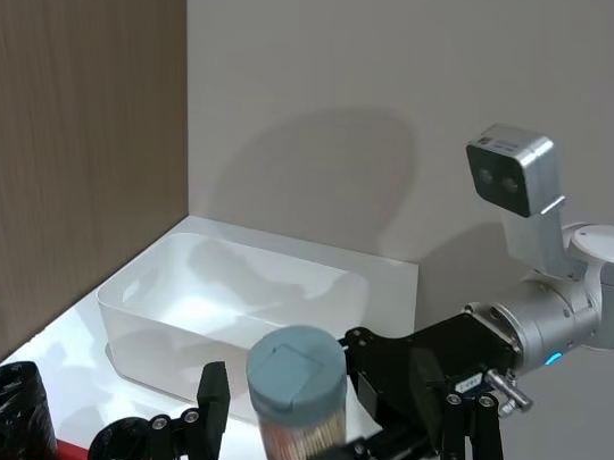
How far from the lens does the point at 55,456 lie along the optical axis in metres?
0.359

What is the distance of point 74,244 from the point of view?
636mm

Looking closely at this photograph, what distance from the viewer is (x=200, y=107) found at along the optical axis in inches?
33.27

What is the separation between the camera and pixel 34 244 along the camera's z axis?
0.564 m

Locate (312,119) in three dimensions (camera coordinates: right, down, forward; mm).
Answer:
(9, -196, 793)

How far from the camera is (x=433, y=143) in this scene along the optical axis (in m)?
0.753

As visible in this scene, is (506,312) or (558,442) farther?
(558,442)

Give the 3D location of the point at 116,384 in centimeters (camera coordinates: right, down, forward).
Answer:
(-23.0, 18.7, 53.8)

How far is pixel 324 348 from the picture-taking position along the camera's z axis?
0.731 ft

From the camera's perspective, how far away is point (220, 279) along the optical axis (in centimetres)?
67.1

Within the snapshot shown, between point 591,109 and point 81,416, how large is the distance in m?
0.805

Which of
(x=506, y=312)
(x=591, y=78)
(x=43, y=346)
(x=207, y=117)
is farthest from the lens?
(x=207, y=117)

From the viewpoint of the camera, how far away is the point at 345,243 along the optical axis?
87.2 centimetres

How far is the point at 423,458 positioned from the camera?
235 mm

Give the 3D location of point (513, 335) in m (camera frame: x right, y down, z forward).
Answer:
(0.129, 0.066, 0.281)

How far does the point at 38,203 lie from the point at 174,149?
324 millimetres

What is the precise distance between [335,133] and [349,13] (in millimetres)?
195

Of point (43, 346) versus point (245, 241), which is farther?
point (245, 241)

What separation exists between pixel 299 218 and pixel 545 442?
0.687m

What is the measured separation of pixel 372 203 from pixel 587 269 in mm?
533

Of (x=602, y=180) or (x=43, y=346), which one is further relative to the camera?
(x=602, y=180)

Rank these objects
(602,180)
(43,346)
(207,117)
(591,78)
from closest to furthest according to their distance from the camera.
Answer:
1. (43,346)
2. (591,78)
3. (602,180)
4. (207,117)

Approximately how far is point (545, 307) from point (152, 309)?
19.90 inches
